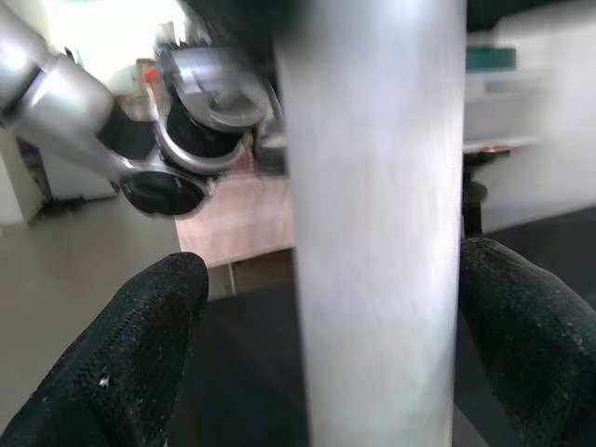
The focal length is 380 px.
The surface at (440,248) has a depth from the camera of 7.4 cm.
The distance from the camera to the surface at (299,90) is 7.3 cm.
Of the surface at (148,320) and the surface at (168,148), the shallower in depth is the surface at (148,320).
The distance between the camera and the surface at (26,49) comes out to 24.4 cm.
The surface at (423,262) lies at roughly 7.3 cm from the camera.
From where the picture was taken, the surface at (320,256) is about 7.7 cm away.
